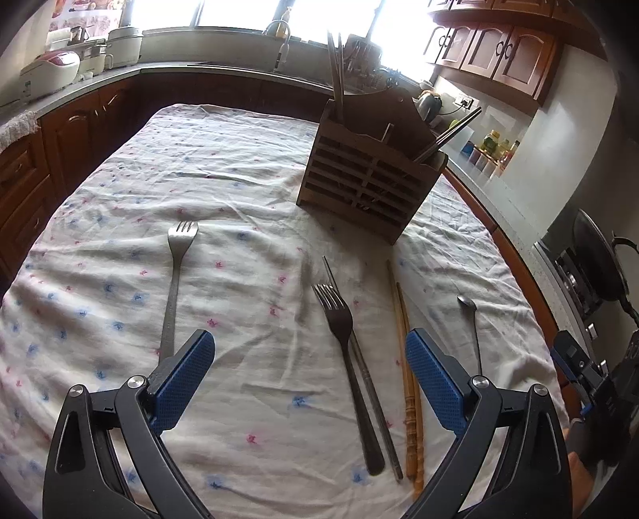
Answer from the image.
Which is the more distant of the point at (244, 63) and the point at (409, 213)?
The point at (244, 63)
What is the distance between the camera and the point at (288, 175) in cm? Roughly is fine. Don't use digits.
Thirty-four centimetres
Pick the farther one: the point at (381, 337) or the point at (472, 176).
The point at (472, 176)
